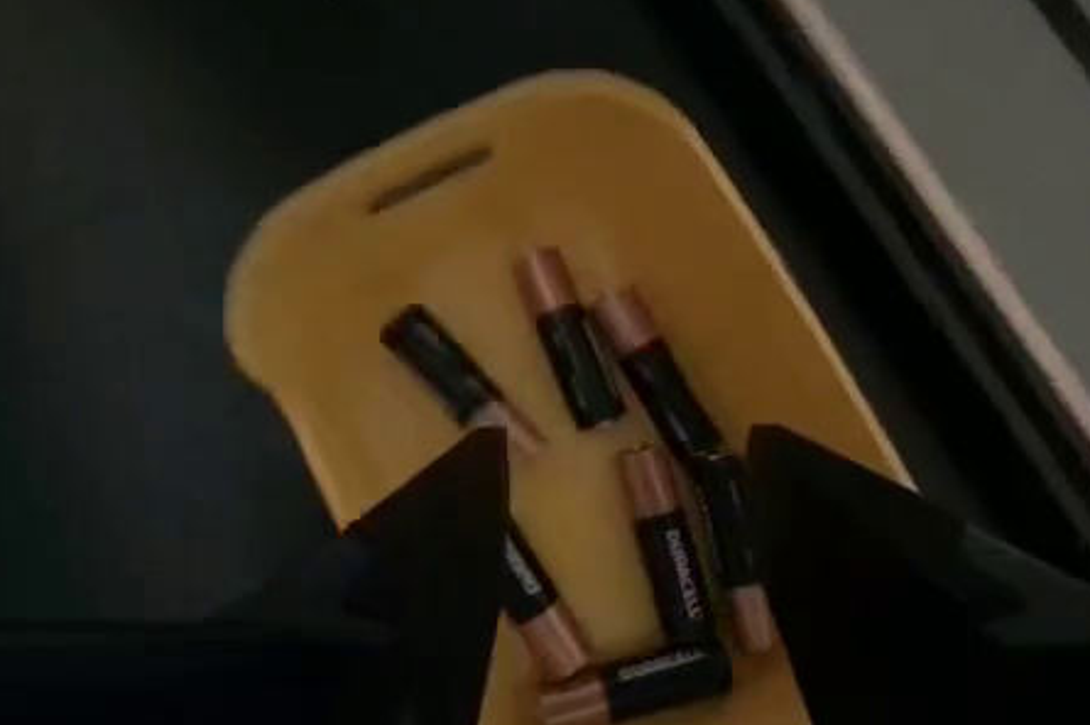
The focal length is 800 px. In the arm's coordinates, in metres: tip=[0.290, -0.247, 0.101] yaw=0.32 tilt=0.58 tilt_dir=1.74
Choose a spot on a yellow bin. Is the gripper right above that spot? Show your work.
Yellow bin: pixel (567, 165)
Where the gripper would land: (543, 470)
Offset right in the picture ≈ 0.001 m
Offset up in the picture ≈ 0.070 m
Picture right, in the arm's axes = (cos(yaw), sin(yaw)) = (cos(0.32), sin(0.32)) = (0.949, 0.315)
Picture up, in the arm's axes = (-sin(yaw), cos(yaw)) = (-0.315, 0.949)
Move = offset right × picture right + offset up × picture up = 0.001 × (0.949, 0.315) + 0.070 × (-0.315, 0.949) = (-0.021, 0.067) m
New position = tip + move = (0.290, -0.247) + (-0.021, 0.067) = (0.269, -0.180) m
Length of the move = √((-0.021)² + 0.067²) = 0.070 m
Lined up (within 0.02 m)? 0.070 ≥ 0.02, so no
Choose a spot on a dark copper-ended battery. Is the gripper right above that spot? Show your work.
Dark copper-ended battery: pixel (545, 280)
Where the gripper would land: (543, 470)
Offset right in the picture ≈ -0.001 m
Offset up in the picture ≈ 0.049 m
Picture right, in the arm's axes = (cos(yaw), sin(yaw)) = (cos(0.32), sin(0.32)) = (0.949, 0.315)
Picture up, in the arm's axes = (-sin(yaw), cos(yaw)) = (-0.315, 0.949)
Move = offset right × picture right + offset up × picture up = -0.001 × (0.949, 0.315) + 0.049 × (-0.315, 0.949) = (-0.016, 0.046) m
New position = tip + move = (0.290, -0.247) + (-0.016, 0.046) = (0.274, -0.201) m
Length of the move = √((-0.016)² + 0.046²) = 0.049 m
Lined up (within 0.02 m)? 0.049 ≥ 0.02, so no
